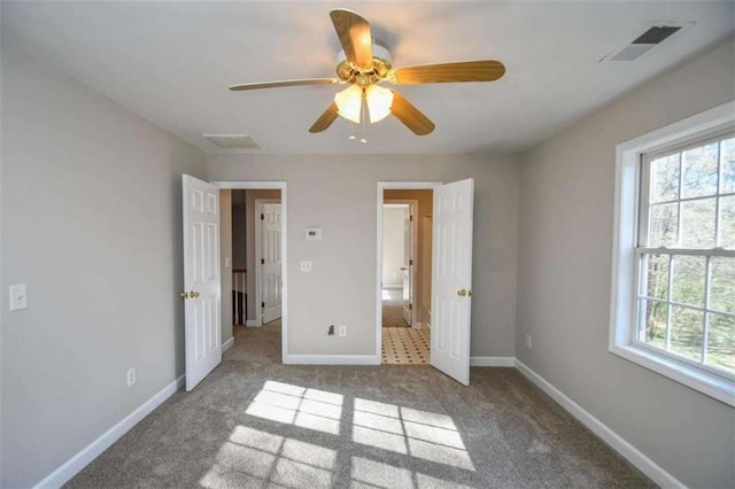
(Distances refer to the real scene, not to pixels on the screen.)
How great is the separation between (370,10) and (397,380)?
2.97m

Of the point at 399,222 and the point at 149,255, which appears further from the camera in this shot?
the point at 399,222

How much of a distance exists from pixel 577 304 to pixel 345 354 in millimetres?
2329

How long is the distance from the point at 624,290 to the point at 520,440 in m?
1.26

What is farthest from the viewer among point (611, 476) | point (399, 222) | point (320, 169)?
point (399, 222)

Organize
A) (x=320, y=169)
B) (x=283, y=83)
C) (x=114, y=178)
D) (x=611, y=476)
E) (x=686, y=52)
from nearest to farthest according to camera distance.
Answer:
(x=283, y=83) < (x=686, y=52) < (x=611, y=476) < (x=114, y=178) < (x=320, y=169)

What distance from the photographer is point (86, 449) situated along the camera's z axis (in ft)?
6.21

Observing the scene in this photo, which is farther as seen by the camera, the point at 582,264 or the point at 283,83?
the point at 582,264

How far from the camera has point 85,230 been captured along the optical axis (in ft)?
6.28

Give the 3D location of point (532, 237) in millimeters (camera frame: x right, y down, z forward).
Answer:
(1710, -77, 3156)

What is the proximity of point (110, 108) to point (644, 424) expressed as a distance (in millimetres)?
4041

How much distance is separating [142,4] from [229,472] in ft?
8.02

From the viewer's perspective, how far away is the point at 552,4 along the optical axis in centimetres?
124

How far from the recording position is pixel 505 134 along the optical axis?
2777mm

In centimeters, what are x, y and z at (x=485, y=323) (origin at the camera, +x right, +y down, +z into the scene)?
(134, 90, 347)

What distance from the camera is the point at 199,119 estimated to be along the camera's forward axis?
2.45 meters

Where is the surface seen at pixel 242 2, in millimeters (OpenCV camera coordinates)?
(-506, -982, 1235)

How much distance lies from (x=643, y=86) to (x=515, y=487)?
2.51m

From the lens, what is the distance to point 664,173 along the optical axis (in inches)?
74.6

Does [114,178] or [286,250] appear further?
[286,250]

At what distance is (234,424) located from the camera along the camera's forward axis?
7.59 feet

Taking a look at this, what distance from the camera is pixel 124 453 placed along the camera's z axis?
78.2 inches

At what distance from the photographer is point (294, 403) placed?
262cm
